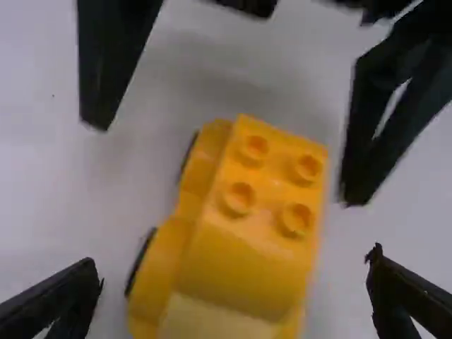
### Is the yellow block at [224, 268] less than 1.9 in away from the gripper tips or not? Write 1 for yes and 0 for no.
1

